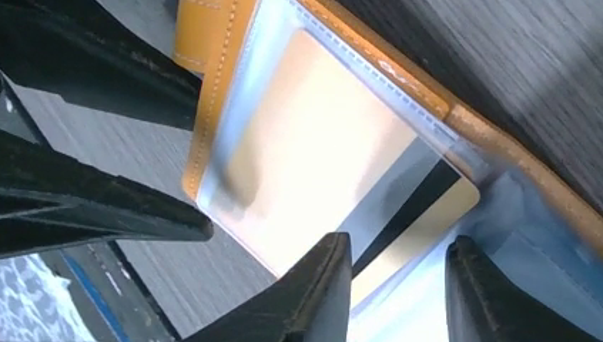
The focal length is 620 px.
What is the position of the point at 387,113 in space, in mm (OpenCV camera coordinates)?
(19, -12, 131)

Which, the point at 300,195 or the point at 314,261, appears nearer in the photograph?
the point at 314,261

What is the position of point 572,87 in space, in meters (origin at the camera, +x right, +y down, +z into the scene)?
(0.051, -0.016, 0.110)

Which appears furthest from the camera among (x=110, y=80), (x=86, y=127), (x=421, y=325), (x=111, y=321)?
(x=111, y=321)

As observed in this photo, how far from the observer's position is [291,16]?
0.14 m

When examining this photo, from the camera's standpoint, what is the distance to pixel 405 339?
0.16 m

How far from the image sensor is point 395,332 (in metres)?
0.16

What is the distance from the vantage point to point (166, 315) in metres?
0.32

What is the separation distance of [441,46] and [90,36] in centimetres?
9.2

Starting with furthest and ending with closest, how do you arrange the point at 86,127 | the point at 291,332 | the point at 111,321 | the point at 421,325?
the point at 111,321 > the point at 86,127 > the point at 421,325 > the point at 291,332

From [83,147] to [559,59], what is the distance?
24.7cm

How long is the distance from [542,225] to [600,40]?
0.04 metres

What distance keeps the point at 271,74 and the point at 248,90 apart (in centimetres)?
1.1

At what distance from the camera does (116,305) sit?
1.194ft

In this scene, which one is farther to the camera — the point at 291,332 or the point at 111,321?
the point at 111,321

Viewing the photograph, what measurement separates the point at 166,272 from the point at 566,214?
215mm

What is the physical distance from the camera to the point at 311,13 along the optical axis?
0.13 meters

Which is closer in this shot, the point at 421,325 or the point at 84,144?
the point at 421,325

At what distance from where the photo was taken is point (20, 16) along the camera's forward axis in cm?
16.5

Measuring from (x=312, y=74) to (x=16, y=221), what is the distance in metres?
0.10

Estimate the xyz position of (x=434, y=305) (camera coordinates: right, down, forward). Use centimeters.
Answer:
(3.3, 3.3, 14.9)

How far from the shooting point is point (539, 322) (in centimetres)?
8.4

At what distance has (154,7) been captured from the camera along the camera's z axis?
0.21 meters
